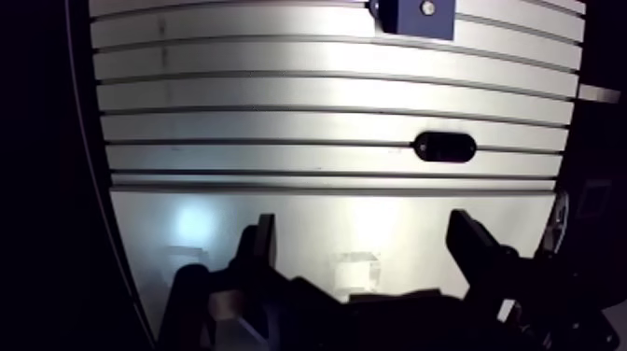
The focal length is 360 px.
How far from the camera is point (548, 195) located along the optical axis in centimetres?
54.5

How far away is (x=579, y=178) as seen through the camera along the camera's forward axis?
5.285 ft

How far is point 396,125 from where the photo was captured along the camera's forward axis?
50.8 cm

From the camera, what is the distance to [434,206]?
1.820 ft

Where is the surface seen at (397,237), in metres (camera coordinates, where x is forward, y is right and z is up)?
(0.577, 0.163, -0.097)

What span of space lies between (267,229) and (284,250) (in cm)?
45.9

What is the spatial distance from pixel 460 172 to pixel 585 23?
0.384 metres

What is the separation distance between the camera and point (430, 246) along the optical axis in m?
0.589

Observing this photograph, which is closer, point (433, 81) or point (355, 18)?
point (355, 18)

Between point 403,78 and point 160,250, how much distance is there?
0.488m

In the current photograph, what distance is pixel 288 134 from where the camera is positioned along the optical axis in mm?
514

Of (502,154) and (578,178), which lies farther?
(578,178)

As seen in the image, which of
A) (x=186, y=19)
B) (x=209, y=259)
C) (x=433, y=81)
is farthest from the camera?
(x=209, y=259)

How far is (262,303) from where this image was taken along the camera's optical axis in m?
0.107

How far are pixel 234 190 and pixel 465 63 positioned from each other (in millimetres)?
398

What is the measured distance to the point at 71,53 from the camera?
1.446 ft

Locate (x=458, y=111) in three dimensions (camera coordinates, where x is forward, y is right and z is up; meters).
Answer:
(0.496, 0.238, 0.102)

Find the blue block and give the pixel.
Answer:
[412,16]
